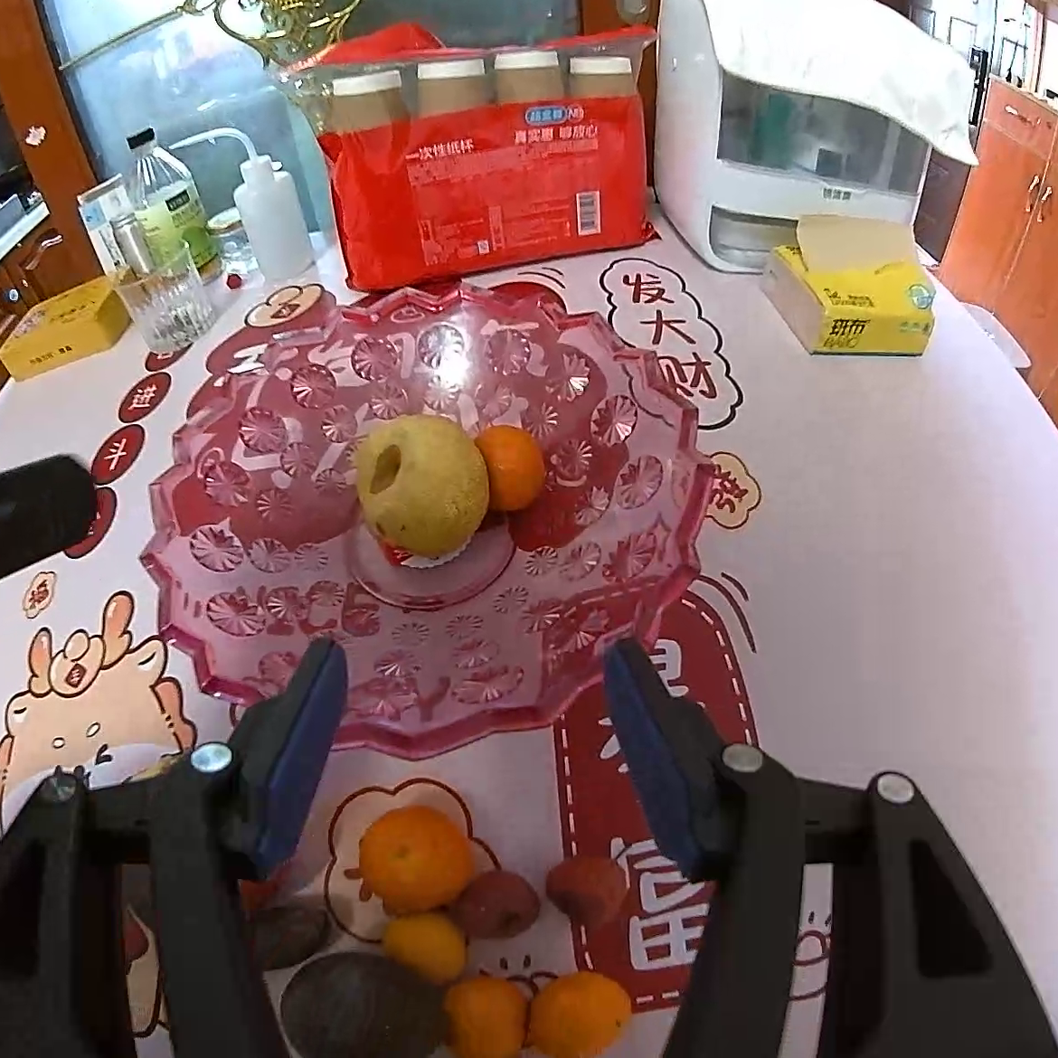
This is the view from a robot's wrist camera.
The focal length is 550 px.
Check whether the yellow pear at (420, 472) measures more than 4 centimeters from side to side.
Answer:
yes
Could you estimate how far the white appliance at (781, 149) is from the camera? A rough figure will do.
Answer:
Close to 34 centimeters.
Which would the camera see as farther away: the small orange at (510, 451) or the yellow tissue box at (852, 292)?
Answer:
The yellow tissue box, by depth.
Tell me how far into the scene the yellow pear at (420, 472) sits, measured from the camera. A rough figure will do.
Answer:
About 25 centimeters.
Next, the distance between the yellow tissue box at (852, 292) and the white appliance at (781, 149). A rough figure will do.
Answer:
13 centimeters or so.
